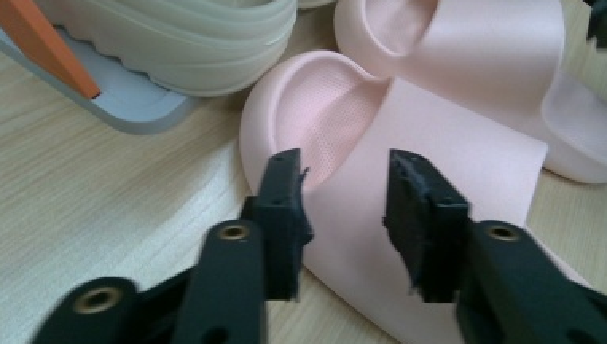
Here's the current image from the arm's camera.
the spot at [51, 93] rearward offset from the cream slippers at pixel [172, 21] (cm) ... 3
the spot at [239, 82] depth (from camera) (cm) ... 18
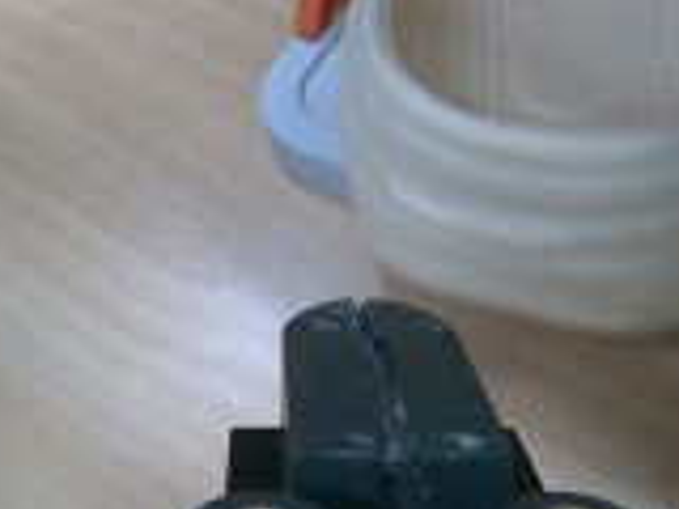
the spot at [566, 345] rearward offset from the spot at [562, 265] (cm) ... 4
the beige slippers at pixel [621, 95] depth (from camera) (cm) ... 16
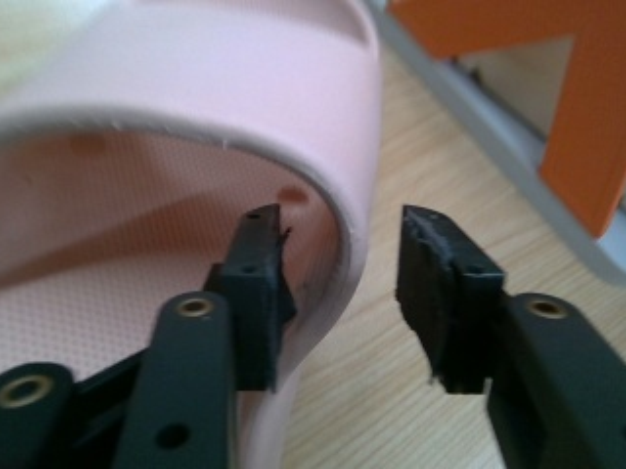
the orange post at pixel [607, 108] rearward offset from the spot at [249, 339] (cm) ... 8
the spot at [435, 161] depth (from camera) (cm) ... 19
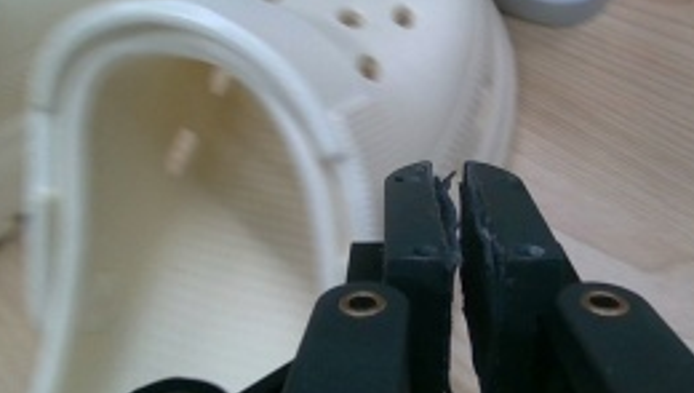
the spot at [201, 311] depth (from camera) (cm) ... 20
